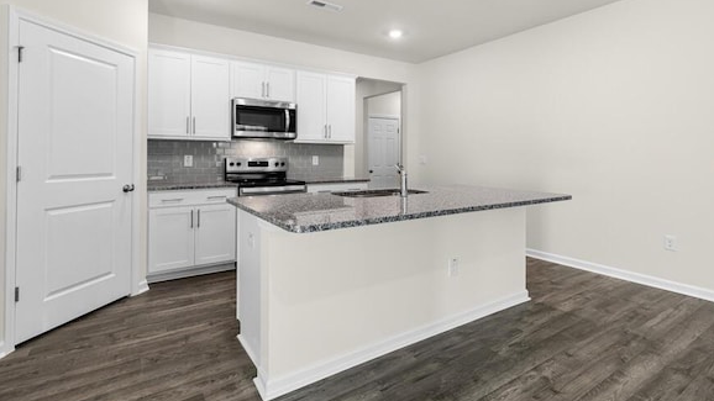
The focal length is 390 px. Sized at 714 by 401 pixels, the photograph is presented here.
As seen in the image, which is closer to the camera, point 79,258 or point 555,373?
point 555,373

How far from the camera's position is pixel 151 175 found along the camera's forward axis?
4.03 metres

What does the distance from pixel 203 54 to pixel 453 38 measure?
2.97 meters

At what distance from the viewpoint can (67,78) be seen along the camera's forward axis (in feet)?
8.40

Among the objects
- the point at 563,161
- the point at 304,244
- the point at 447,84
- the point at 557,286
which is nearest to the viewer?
the point at 304,244

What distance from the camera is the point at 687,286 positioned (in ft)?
10.9

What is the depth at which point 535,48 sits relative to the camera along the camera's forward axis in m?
4.39

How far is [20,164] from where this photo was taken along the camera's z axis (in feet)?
7.58

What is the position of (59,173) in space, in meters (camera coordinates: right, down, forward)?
(-1.99, -0.18, 2.57)

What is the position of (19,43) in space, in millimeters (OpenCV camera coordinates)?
(-1996, -926, 2257)

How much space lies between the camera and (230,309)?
294 centimetres

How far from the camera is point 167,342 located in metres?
2.40

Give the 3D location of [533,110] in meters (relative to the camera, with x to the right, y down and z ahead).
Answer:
(2.03, -1.04, 4.45)

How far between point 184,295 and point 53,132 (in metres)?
1.54

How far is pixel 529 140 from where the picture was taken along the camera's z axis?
4.52 meters

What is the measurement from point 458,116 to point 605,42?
195 centimetres

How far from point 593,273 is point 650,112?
1603mm

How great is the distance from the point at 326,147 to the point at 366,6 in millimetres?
1960

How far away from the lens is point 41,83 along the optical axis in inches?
94.5

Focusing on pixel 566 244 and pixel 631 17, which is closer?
pixel 631 17

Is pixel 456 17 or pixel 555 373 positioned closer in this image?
pixel 555 373

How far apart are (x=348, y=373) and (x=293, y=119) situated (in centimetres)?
315

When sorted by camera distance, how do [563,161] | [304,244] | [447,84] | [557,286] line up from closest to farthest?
[304,244] < [557,286] < [563,161] < [447,84]
